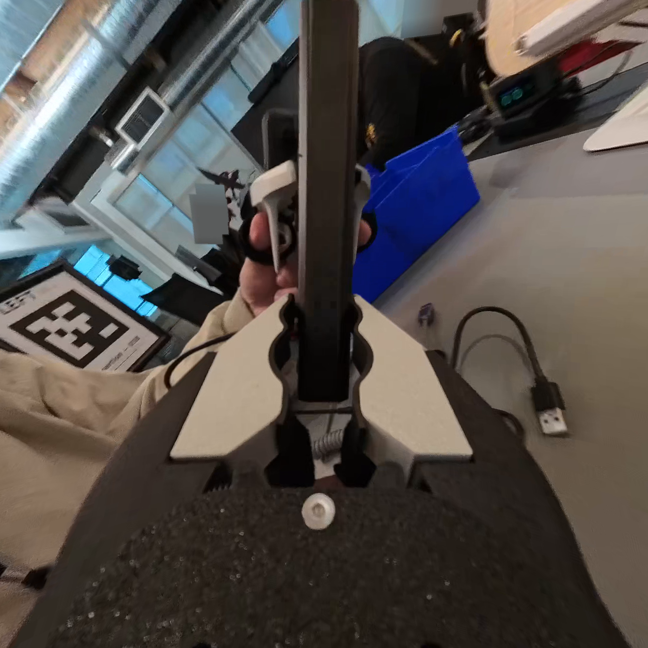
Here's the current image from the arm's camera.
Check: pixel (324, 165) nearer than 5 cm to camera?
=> Nope
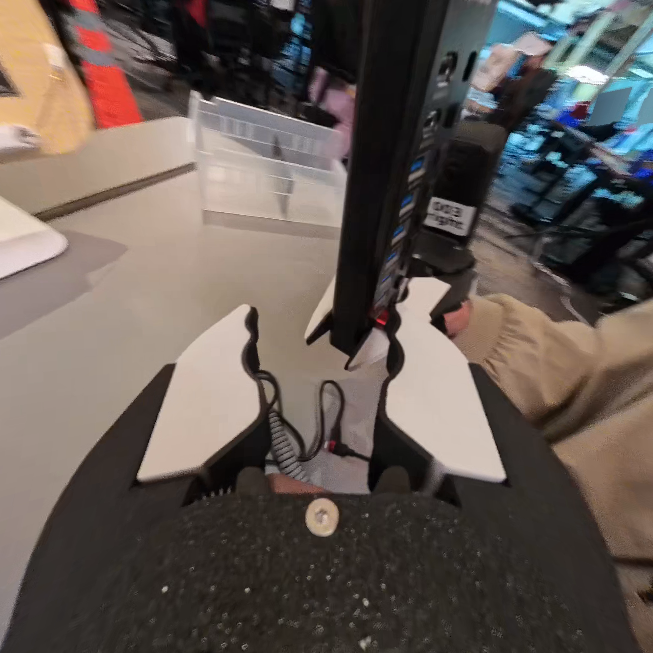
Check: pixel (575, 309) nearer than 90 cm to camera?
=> Nope
